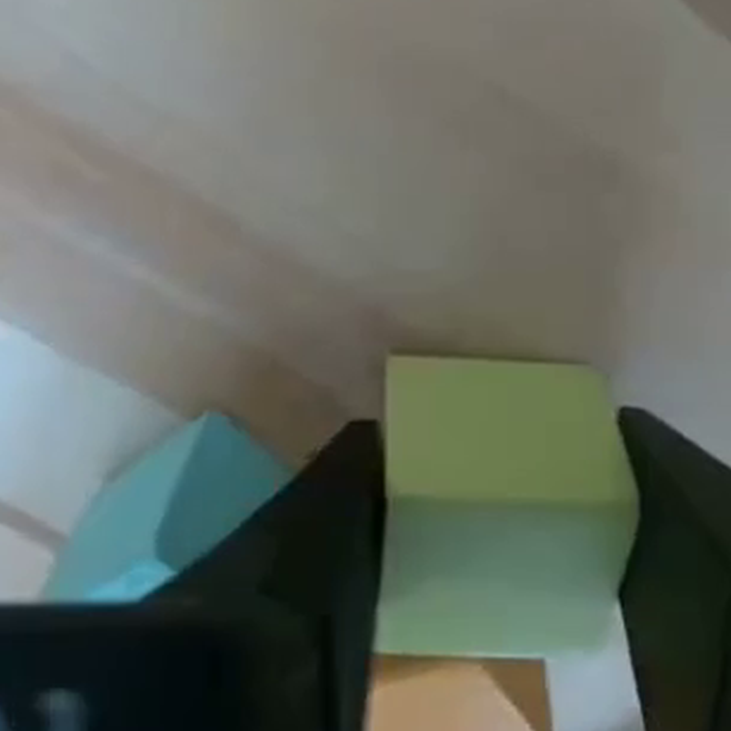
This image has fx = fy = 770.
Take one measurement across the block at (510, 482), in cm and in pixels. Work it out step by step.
Real size ≈ 3.9 cm
Edges: (504, 655), (515, 363)
Size in pixels = √((515 - 504)² + (655 - 363)²) = 292 px
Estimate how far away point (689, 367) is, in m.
0.11
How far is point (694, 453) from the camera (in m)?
0.09
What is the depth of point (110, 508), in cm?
11.9
